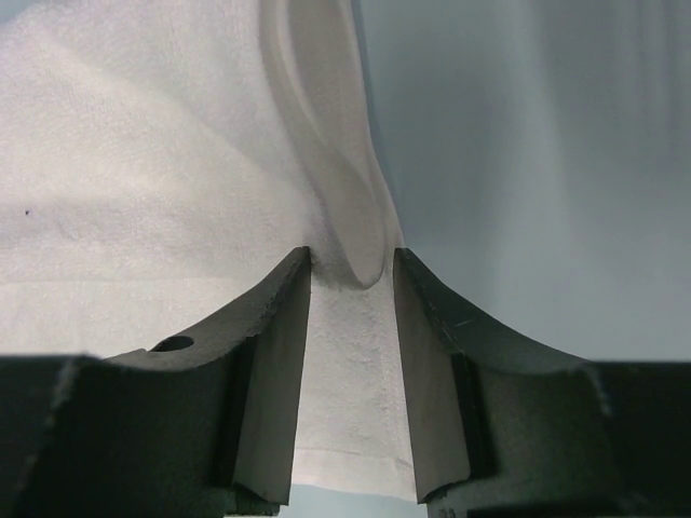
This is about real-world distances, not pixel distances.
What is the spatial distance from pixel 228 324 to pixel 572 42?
13.8 centimetres

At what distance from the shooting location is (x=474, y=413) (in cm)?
6.2

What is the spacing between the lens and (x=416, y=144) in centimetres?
15.5

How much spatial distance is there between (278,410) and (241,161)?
97 millimetres

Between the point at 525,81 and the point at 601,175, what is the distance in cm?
4.2

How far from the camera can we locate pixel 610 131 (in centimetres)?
13.1

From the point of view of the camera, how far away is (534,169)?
14.2 cm

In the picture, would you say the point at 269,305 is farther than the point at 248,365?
Yes

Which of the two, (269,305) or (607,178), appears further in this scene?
(607,178)

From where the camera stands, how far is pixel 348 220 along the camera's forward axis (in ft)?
0.510

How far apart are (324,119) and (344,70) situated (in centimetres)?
1.9

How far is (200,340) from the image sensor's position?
0.073 m

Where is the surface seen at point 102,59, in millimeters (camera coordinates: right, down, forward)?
(-97, -71, 144)

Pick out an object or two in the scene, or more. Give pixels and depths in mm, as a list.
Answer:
- towel (140, 162): 158 mm

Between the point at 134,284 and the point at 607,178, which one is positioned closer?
the point at 607,178

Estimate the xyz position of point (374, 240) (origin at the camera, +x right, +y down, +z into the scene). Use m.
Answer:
(0.006, -0.004, 0.158)

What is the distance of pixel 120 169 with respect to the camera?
15.8cm

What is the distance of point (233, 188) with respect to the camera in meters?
0.156
